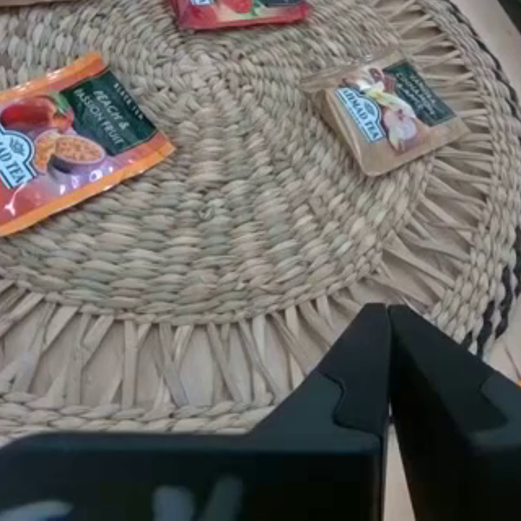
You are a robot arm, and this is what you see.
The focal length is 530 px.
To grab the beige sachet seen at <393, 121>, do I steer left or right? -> right
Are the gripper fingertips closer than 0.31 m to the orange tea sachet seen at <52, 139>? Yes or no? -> yes
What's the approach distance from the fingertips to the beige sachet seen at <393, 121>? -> ~0.183 m
